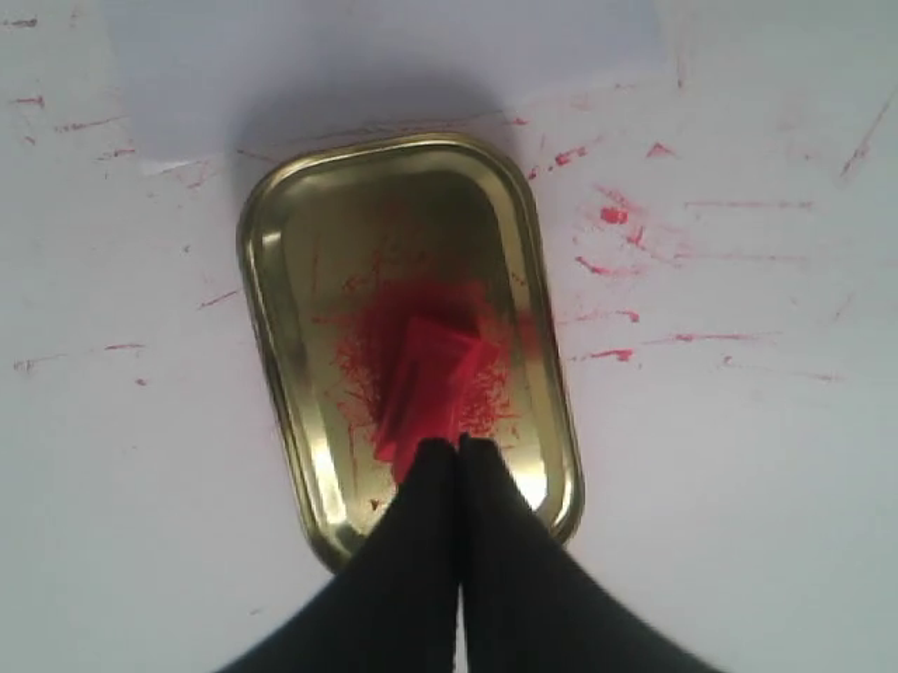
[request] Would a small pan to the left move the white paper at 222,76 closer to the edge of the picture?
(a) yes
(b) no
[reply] (b)
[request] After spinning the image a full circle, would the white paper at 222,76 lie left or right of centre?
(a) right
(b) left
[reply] (b)
